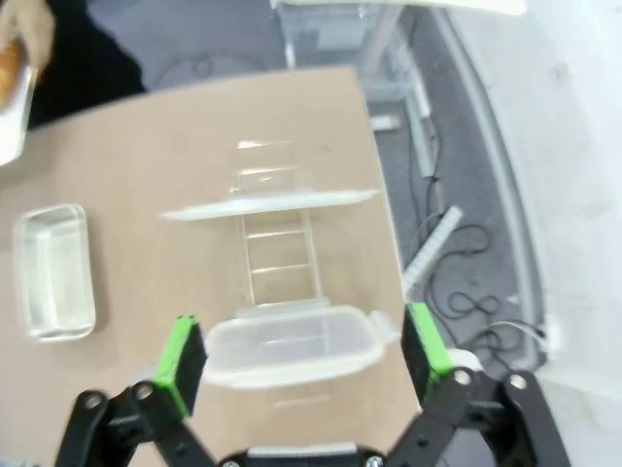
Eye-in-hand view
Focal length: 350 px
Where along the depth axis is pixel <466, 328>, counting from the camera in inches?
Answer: Approximately 56.8 inches.
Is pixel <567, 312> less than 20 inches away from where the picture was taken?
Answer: No.
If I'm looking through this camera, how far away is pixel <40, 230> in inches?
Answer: Approximately 17.3 inches.
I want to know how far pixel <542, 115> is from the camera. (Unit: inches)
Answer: Approximately 49.2 inches.
